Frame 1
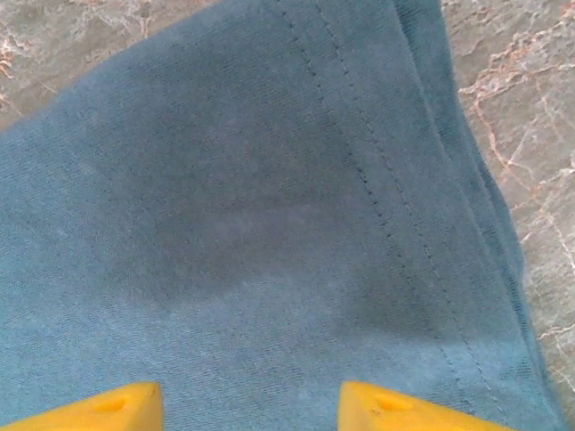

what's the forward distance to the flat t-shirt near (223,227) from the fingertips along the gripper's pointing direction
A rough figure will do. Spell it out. three centimetres
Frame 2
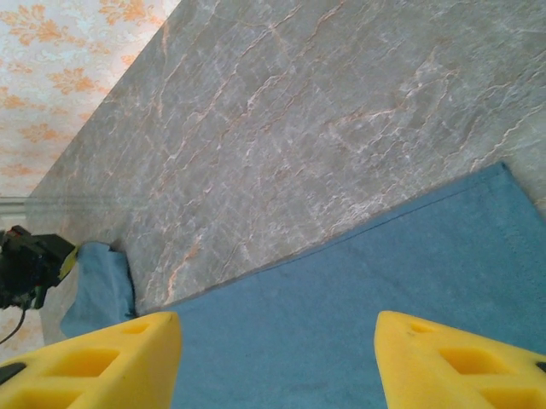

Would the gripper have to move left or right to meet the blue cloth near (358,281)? right
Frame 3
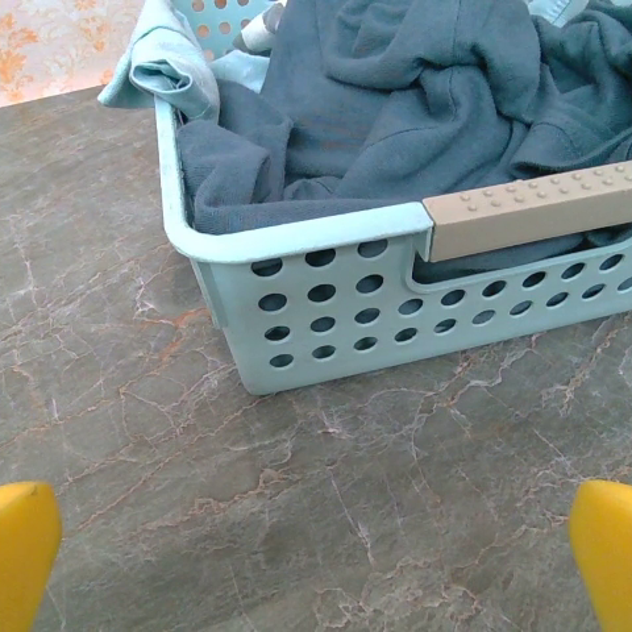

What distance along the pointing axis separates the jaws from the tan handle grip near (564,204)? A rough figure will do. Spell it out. six centimetres
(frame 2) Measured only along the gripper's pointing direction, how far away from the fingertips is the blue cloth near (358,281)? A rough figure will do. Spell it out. eleven centimetres
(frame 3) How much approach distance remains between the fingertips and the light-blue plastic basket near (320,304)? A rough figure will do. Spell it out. seven centimetres
